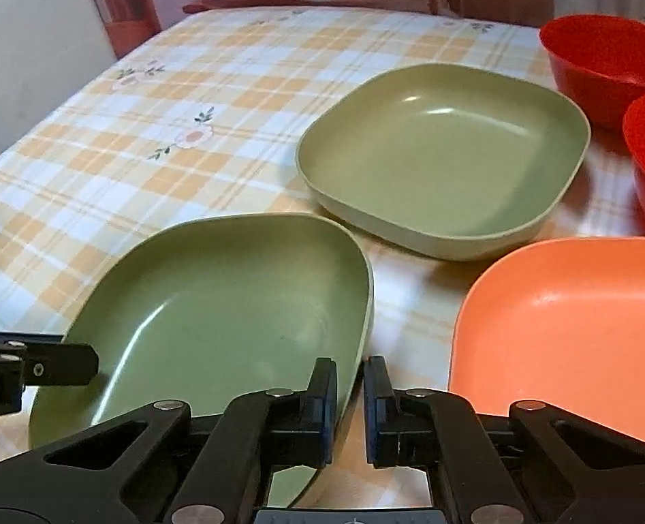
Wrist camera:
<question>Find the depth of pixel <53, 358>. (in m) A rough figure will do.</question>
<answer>~0.18 metres.</answer>
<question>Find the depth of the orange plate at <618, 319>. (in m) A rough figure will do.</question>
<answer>~0.19 metres.</answer>
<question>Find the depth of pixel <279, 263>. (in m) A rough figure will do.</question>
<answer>~0.22 metres.</answer>
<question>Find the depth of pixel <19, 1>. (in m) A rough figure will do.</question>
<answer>~0.82 metres.</answer>
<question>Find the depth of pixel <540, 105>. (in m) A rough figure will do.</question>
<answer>~0.28 metres.</answer>
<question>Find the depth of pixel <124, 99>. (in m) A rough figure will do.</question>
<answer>~0.46 metres.</answer>
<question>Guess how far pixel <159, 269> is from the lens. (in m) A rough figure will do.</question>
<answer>~0.22 metres.</answer>
